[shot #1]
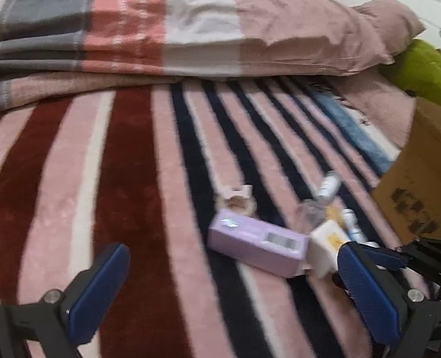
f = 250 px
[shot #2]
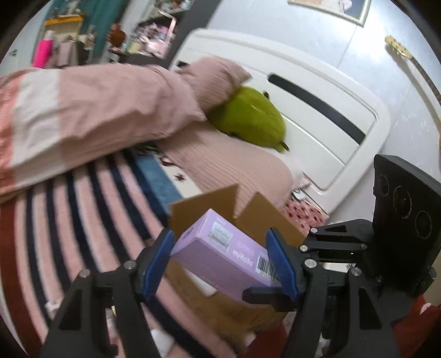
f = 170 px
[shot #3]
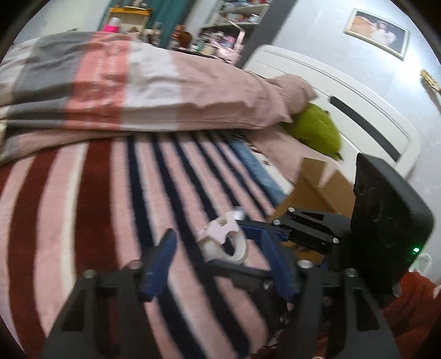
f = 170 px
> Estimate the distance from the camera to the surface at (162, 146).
about 44.1 centimeters
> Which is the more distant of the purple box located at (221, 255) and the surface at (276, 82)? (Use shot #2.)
the surface at (276, 82)
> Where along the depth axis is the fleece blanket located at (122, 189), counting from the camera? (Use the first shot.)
about 26.3 centimeters
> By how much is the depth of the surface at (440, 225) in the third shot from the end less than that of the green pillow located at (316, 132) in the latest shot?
45.4 centimeters
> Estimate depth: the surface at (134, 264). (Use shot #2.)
about 7.2 centimeters
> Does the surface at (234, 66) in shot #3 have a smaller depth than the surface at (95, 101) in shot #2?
no
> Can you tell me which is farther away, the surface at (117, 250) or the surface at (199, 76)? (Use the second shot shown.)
the surface at (199, 76)
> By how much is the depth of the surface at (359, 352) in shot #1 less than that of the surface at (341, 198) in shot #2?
40.9 centimeters
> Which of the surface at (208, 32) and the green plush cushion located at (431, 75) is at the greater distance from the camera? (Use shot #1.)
the green plush cushion located at (431, 75)
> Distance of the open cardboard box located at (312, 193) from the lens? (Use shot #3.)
about 25.5 centimeters
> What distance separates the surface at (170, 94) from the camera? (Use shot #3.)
about 40.6 centimeters
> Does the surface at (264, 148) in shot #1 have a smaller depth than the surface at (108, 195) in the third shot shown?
no
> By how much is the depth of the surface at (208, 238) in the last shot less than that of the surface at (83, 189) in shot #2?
20.0 centimeters
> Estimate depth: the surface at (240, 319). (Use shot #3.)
about 19.8 centimeters
